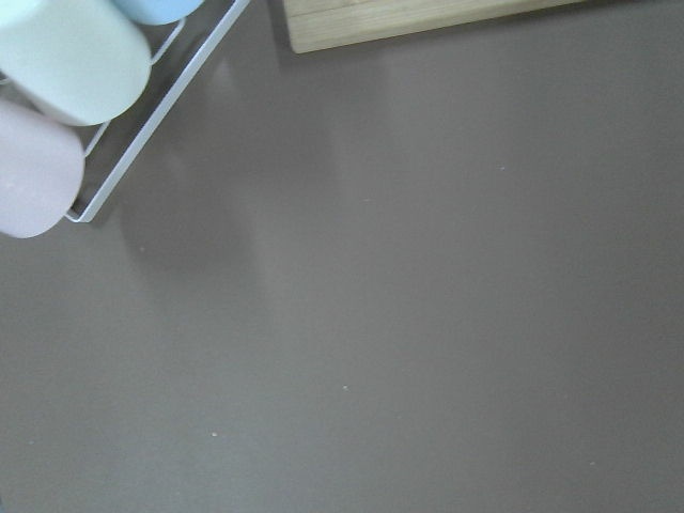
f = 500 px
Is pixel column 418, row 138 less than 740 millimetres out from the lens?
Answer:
Yes.
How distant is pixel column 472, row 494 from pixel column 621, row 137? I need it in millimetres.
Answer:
About 284 millimetres apart.
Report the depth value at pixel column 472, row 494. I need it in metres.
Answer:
Close to 0.377 metres.
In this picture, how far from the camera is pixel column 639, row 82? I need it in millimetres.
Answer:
Looks like 347 millimetres.
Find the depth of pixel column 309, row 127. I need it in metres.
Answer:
Depth: 0.369 metres.
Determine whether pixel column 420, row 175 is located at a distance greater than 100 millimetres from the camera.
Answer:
Yes.
